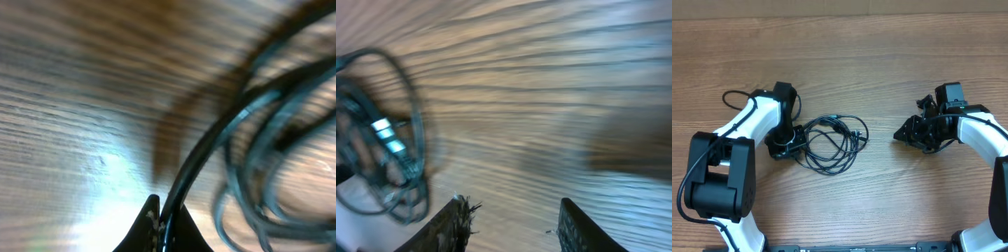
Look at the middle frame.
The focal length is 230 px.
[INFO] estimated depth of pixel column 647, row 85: 78 millimetres.
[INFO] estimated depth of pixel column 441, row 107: 155 millimetres.
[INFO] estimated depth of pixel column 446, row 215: 75 millimetres.
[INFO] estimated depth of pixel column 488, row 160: 146 millimetres.
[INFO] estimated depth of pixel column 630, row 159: 91 millimetres.
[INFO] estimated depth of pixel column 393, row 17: 150 millimetres.
